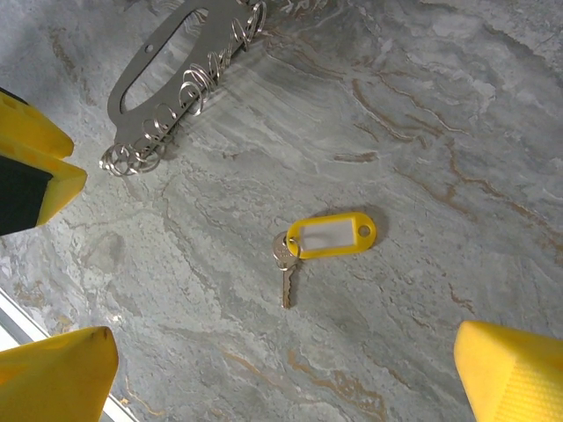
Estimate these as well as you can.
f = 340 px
is the camera less than 10 cm away from the yellow tag at pixel (332, 234)
True or false?
Answer:
false
Find the depth of pixel (255, 360). (in centimeters)
Answer:
18.7 cm
Which has the larger depth value, pixel (215, 320) or pixel (69, 161)?
Answer:
pixel (69, 161)
What's the spatial distance between the yellow tag at pixel (332, 234) and pixel (307, 110)? (in centimeters)
Answer:
7.9 cm
From where this photo was taken, how far away is pixel (307, 110)? (in centimeters)
Answer:
21.1 cm
Let me know the depth of pixel (466, 95). (in centimeters)
Answer:
18.0 cm
Checking: how far is pixel (515, 301) from my camera right now? (in centimeters)
Answer:
15.3 cm
Quick one: depth of pixel (87, 386)? (in centimeters)
Answer:
8.2 cm
